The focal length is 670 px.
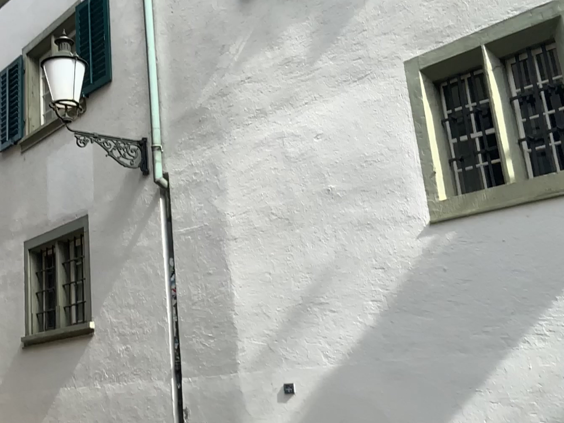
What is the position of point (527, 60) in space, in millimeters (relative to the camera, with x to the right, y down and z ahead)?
(1695, -1041, 4703)

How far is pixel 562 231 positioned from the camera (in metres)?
4.44

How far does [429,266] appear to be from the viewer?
5034mm

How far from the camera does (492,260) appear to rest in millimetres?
4727

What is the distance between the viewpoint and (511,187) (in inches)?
184

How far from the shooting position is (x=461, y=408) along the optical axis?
477 cm

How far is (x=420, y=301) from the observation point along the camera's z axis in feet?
16.6

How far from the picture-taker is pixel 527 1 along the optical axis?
472cm

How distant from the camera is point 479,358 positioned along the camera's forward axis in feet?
15.4

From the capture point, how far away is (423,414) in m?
4.95
